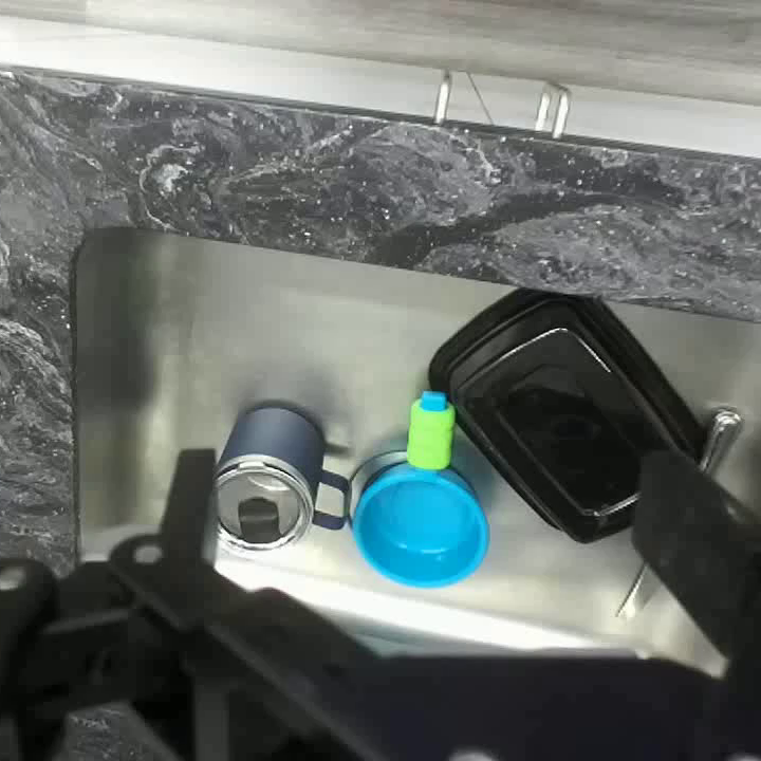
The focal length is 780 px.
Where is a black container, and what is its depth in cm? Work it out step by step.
Pixel: (568, 405)
Edges: (496, 469), (639, 346)
Apparent span = sqrt((639 - 496)^2 + (469 - 346)^2) = 189 px
True span ≈ 14.6 cm
Depth = focal length * true span / apparent span = 780 * 14.6 / 189 = 60.3 cm
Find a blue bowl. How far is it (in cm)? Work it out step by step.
Pixel: (422, 532)
Edges: (353, 526), (487, 526)
Apparent span = 487 - 353 = 134 px
True span ≈ 11.9 cm
Depth = focal length * true span / apparent span = 780 * 11.9 / 134 = 69.3 cm
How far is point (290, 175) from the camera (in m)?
0.471
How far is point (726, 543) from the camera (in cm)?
12.9
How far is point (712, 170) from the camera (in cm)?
42.8
